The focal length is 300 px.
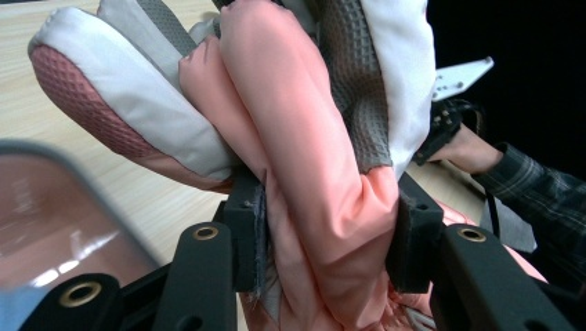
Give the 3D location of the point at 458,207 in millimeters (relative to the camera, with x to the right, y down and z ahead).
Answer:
(261, 66, 472)

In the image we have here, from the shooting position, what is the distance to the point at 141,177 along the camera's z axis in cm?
28.5

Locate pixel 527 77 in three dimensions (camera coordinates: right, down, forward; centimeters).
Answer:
(38.6, -14.5, 49.0)

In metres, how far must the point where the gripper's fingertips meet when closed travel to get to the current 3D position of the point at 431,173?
0.44

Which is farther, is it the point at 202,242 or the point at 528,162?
the point at 528,162

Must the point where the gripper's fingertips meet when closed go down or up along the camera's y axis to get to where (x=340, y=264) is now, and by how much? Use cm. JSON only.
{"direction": "down", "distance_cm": 1.8}

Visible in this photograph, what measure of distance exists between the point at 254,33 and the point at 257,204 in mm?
42

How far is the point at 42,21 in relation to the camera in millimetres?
327

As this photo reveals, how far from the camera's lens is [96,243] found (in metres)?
0.24

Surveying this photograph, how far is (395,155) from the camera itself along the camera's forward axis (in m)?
0.08

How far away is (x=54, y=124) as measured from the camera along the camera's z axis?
27.7cm

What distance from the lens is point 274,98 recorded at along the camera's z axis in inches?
2.87

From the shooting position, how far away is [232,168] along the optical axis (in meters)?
0.09

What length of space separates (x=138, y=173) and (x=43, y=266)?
0.335 ft

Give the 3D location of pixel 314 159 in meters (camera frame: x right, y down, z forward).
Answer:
(0.005, -0.002, 0.073)

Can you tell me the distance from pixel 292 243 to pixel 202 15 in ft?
1.54

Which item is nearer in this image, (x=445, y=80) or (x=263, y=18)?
(x=263, y=18)

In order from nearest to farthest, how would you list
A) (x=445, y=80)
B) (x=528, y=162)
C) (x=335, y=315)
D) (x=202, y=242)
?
(x=202, y=242)
(x=335, y=315)
(x=445, y=80)
(x=528, y=162)

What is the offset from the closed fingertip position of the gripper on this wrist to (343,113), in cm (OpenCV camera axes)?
(0.5, -2.2, -2.9)

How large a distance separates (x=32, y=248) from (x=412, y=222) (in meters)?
0.27

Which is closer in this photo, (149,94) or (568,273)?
(149,94)

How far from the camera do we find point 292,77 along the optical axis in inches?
2.84

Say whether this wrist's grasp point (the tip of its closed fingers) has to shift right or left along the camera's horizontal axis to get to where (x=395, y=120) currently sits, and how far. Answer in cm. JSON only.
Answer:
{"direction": "right", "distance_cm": 1.7}

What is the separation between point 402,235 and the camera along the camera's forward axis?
2.96 inches

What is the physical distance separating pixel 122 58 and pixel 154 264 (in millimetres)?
223

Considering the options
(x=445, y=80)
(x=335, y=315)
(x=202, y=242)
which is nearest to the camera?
(x=202, y=242)
